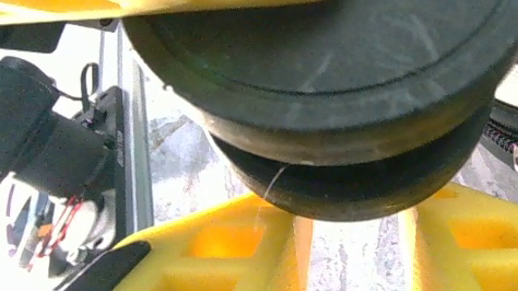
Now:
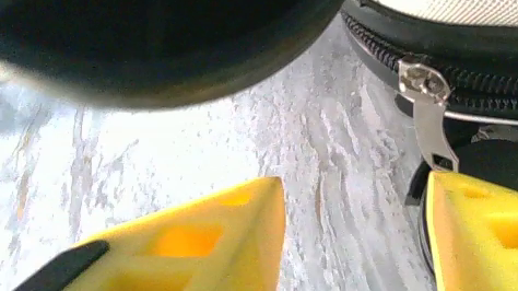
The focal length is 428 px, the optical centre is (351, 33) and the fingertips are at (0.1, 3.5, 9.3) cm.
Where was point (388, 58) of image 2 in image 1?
[503, 141]
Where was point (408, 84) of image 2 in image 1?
out of view
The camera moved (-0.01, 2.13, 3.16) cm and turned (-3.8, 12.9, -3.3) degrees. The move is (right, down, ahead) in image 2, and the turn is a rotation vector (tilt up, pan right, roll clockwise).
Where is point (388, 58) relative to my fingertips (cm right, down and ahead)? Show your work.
Match in image 1: (503, 141)
Lens distortion: small
With the camera's turn undone = (503, 141) rotated by (3.8, -12.9, 3.3) degrees = (394, 112)
Disparity in y = 112 - 58 = 54 px
Pixels from centre = 112 - 33 = 79 px
Depth = (focal length * move down - pixels from centre * move ahead) / disparity = (428 * 2.13 - 79 * 3.16) / 54 = (911.64 - 249.64) / 54 = 662 / 54 = 12.3 cm
Right of the camera = (x - centre x) * depth / focal length = (388 - 351) * 12.3 / 428 = 1.1 cm
Down from the camera = (y - centre y) * depth / focal length = (58 - 33) * 12.3 / 428 = 0.7 cm
Offset = (right, down, depth) - fingertips = (1.1, 0.7, 12.3) - (0.1, 3.5, 9.3) = (1.0, -2.8, 3.0) cm
Is that point where the fingertips would close? no
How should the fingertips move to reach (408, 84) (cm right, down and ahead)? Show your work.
Match in image 1: out of view, so can't triangulate
Depth ≈ 12.8 cm
Right of the camera = (x - centre x) * depth / focal length = (408 - 351) * 12.8 / 428 = 1.7 cm
Down from the camera = (y - centre y) * depth / focal length = (84 - 33) * 12.8 / 428 = 1.5 cm
Offset = (right, down, depth) - fingertips = (1.7, 1.5, 12.8) - (0.1, 3.5, 9.3) = (1.6, -2.0, 3.5) cm
Is that point where the fingertips would close? no
